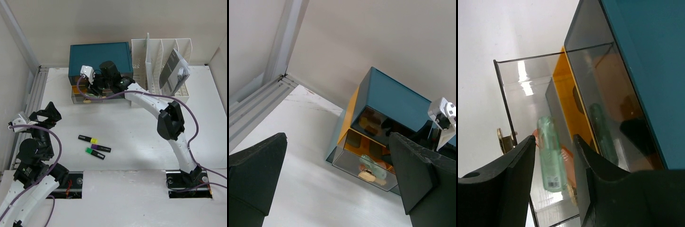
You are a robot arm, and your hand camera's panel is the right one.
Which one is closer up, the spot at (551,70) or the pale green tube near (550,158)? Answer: pale green tube near (550,158)
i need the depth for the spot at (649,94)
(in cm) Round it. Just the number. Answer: 11
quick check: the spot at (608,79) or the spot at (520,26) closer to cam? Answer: spot at (608,79)
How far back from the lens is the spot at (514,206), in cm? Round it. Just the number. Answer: 8
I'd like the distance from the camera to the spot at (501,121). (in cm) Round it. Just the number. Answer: 30
